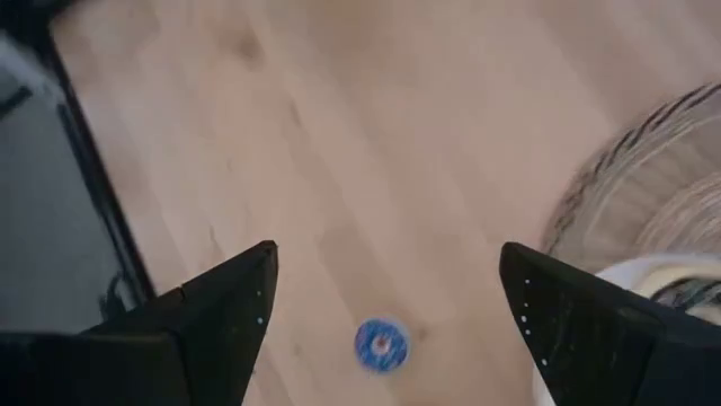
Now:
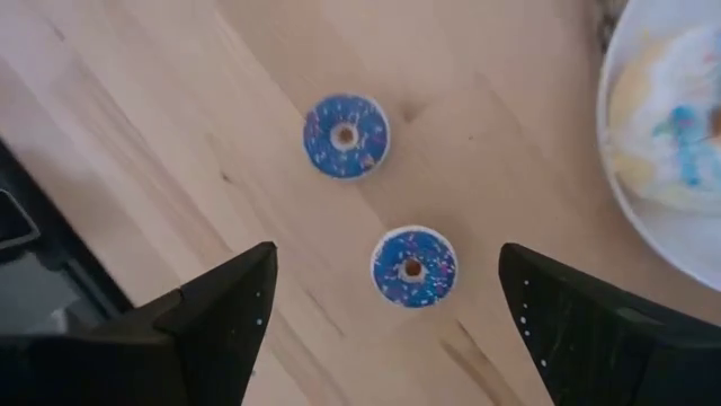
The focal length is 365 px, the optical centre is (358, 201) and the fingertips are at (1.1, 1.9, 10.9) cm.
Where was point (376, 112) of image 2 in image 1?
[403, 337]
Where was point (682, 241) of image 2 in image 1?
out of view
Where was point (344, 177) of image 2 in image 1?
[376, 371]
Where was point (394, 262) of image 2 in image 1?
out of view
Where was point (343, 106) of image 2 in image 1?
[382, 328]
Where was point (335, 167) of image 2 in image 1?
[372, 362]
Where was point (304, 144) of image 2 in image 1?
[355, 345]
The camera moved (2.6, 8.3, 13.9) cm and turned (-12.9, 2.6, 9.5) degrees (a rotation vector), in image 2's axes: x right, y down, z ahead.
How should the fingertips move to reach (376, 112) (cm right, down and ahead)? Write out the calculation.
Match in image 1: (403, 337)
Lens distortion: small
Corrected for the turn = (403, 337) rotated by (12.9, -2.6, -9.5) degrees = (398, 242)
Shift in y = 242 − 112 = 130 px
Pixels from centre = 242 − 201 = 41 px
Depth = (focal length × move down − pixels from centre × move ahead) ÷ shift = (365 × 8.3 − 41 × 13.9) ÷ 130 = (3029.5 − 569.9) ÷ 130 = 2459.6 ÷ 130 = 18.9 cm
Right of the camera = (x − centre x) × depth ÷ focal length = (376 − 358) × 18.9 ÷ 365 = 0.9 cm
Down from the camera = (y − centre y) × depth ÷ focal length = (112 − 201) × 18.9 ÷ 365 = -4.6 cm
Offset = (right, down, depth) − fingertips = (0.9, -4.6, 18.9) − (1.1, 1.9, 10.9) = (-0.2, -6.5, 8.0) cm
Between the fingers? no
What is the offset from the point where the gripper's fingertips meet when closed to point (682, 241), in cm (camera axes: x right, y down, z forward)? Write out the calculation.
Match in image 1: out of view, so can't triangulate
Depth ≈ 16.4 cm
Right of the camera = (x − centre x) × depth ÷ focal length = (682 − 358) × 16.4 ÷ 365 = 14.6 cm
Down from the camera = (y − centre y) × depth ÷ focal length = (241 − 201) × 16.4 ÷ 365 = 1.8 cm
Offset = (right, down, depth) − fingertips = (14.6, 1.8, 16.4) − (1.1, 1.9, 10.9) = (13.5, -0.1, 5.5) cm
Between the fingers? no
